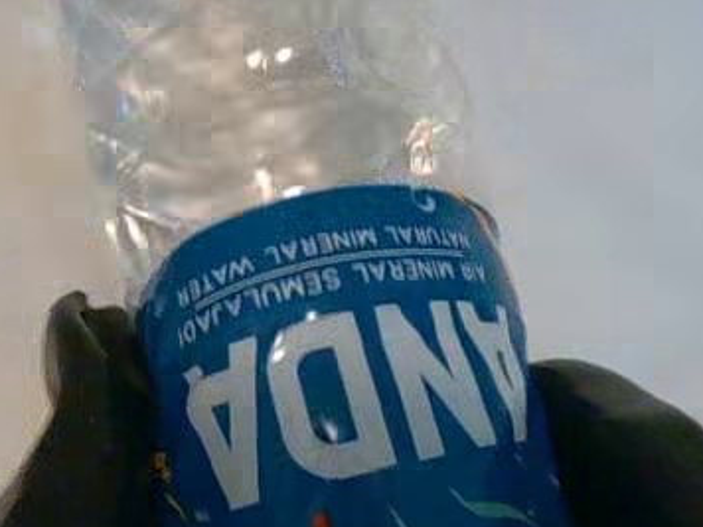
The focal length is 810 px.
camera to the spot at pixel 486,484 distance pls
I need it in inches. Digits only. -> 3.1
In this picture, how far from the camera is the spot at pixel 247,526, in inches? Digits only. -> 3.0
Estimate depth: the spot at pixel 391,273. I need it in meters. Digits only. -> 0.084
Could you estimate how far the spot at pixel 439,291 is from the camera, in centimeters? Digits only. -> 8.6
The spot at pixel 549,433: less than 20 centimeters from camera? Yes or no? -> Yes
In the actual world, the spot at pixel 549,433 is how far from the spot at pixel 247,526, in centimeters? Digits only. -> 3.4
